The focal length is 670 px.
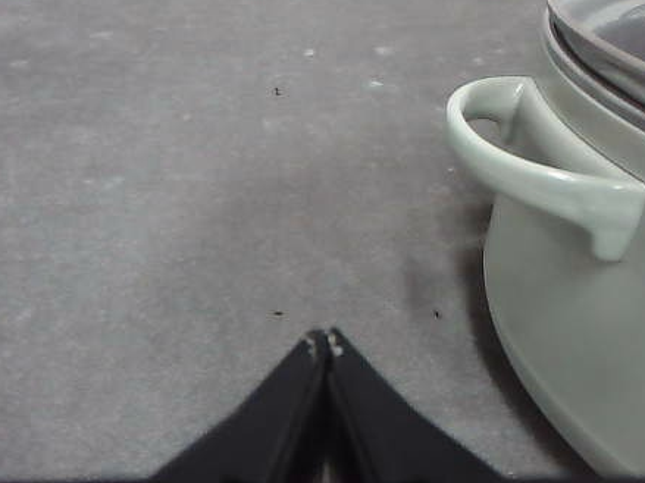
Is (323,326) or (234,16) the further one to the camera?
(234,16)

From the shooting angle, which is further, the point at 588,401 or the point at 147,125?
the point at 147,125

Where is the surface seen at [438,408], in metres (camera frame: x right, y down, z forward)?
(0.046, 0.066, 0.265)

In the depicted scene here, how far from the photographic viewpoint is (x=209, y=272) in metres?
0.33

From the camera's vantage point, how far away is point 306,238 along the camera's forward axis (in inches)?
13.92

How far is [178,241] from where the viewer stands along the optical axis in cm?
35.0

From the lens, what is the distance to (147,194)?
15.15 inches

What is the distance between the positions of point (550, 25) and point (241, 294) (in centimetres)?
18.0

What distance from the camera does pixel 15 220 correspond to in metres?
0.36

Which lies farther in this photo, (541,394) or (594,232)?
(541,394)

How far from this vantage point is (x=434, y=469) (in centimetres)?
8.1

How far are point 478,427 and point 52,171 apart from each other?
29.1 centimetres

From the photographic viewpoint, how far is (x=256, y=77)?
51.9 centimetres

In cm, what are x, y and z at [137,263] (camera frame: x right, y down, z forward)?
(-9.3, 1.1, 33.6)

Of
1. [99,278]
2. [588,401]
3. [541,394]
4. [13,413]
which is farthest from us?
[99,278]

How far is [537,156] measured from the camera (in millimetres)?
207

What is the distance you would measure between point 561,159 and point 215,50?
0.43m

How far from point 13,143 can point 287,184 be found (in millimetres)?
184

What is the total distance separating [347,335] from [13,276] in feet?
0.54

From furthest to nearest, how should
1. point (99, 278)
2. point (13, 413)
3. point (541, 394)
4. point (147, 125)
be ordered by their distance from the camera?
1. point (147, 125)
2. point (99, 278)
3. point (13, 413)
4. point (541, 394)

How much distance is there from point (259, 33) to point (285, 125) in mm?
182

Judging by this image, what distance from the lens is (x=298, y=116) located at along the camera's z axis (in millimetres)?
466

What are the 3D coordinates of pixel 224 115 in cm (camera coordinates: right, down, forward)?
(-6.9, -8.9, 46.7)
